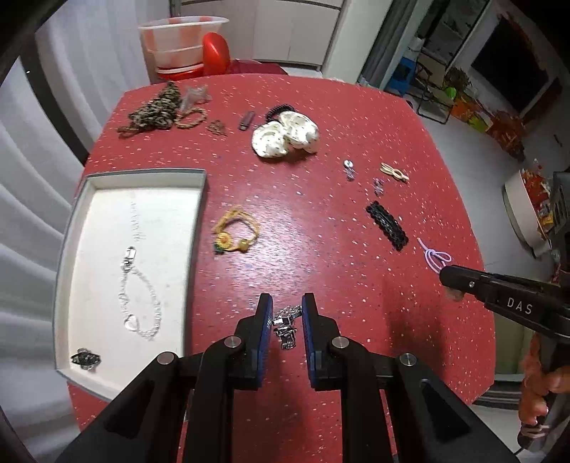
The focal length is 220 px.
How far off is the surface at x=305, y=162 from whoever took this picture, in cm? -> 31.6 cm
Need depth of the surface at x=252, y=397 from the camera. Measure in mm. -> 200 mm
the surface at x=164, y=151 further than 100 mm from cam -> yes
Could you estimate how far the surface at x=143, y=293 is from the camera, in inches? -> 8.4 in
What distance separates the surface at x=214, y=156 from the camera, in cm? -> 29.6 cm
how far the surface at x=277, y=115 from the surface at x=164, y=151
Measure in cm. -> 20.3 cm
